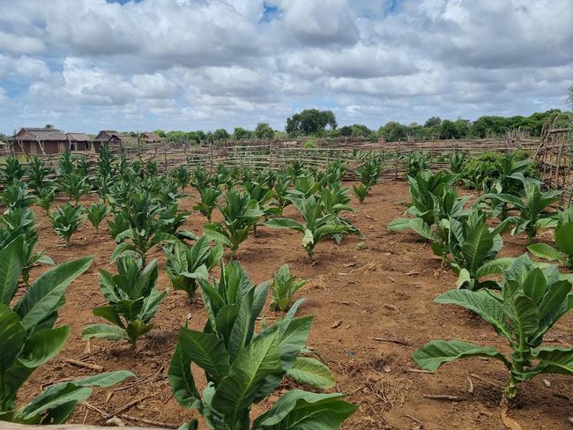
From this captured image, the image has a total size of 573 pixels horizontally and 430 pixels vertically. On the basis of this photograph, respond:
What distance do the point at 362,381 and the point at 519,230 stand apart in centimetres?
401

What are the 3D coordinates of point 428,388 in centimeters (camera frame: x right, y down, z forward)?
(98, 119, 284)

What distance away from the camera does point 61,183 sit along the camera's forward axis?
41.6 ft

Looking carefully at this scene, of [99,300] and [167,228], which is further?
[167,228]

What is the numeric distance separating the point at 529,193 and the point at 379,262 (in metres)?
2.21

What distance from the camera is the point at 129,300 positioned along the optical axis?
3102mm

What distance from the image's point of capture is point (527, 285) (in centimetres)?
255

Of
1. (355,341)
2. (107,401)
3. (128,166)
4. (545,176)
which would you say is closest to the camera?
(107,401)

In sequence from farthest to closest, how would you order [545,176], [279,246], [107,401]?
1. [545,176]
2. [279,246]
3. [107,401]

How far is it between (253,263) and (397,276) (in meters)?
2.02

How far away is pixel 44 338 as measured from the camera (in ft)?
6.12

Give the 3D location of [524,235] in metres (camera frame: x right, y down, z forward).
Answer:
(3.96, 0.34, 6.87)

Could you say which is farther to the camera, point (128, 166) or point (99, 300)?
point (128, 166)

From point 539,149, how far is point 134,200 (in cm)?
1257

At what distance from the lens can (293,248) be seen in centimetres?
677

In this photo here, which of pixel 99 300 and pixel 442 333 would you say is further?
pixel 99 300

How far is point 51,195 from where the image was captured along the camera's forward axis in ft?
31.6

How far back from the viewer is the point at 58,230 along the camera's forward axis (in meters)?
6.89

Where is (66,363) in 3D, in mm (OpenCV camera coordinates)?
(-1734, 1171, 3263)

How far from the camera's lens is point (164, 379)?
3023 millimetres

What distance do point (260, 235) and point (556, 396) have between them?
18.5 ft

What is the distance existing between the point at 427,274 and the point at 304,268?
1.60 m

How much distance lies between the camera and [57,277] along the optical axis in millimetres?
2019
